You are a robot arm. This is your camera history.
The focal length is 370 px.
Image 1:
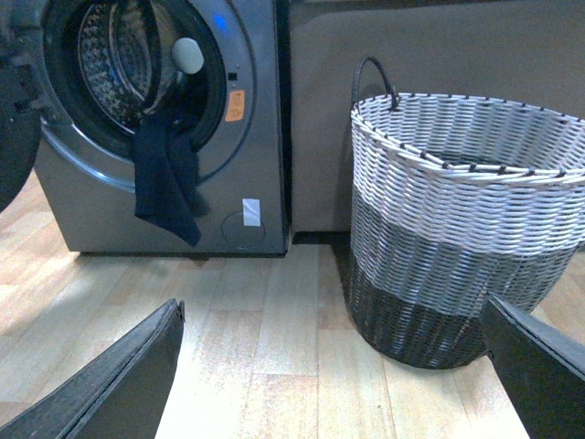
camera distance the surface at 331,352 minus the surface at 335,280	-7.1 inches.
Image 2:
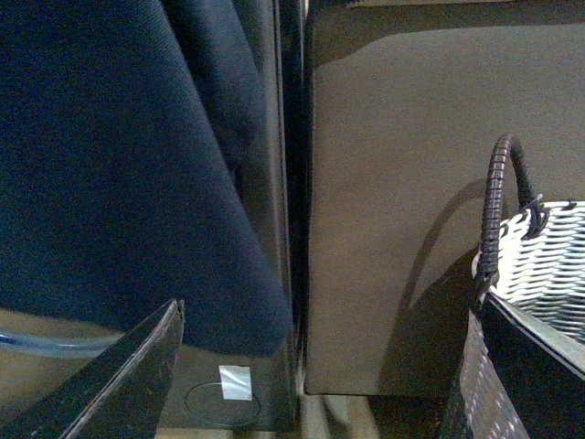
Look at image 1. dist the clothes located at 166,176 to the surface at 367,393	23.6 inches.
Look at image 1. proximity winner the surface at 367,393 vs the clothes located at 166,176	The surface at 367,393.
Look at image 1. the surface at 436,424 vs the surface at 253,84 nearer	The surface at 436,424.
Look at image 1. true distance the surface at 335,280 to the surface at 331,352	8.6 inches.
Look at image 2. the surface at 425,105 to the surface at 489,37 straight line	2.3 inches.
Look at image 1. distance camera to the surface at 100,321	32.9 inches.
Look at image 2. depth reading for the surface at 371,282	14.7 inches.
